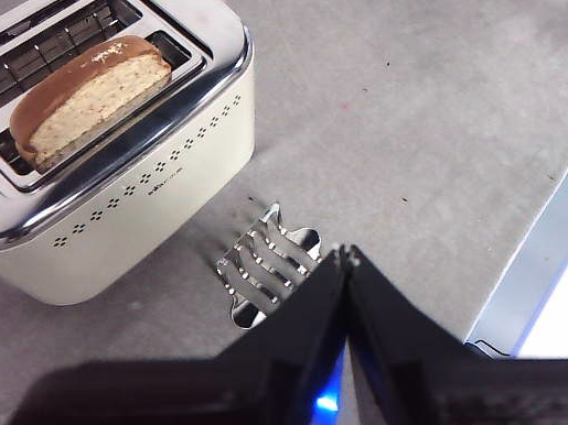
Which of the bread at (118,73) or the toaster at (68,227) survives longer if the picture is cropped upward from its bottom? Answer: the bread
If you slide a sheet of paper down over the printed photo from its top edge, which of the toaster at (68,227) or the bread at (118,73) gets hidden first? Answer: the bread
